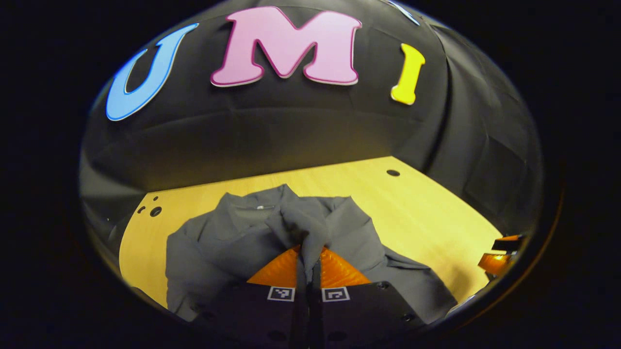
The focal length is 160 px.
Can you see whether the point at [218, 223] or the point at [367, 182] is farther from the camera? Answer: The point at [367, 182]
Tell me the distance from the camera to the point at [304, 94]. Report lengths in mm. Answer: 320 millimeters
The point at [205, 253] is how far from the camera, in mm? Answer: 210 millimeters
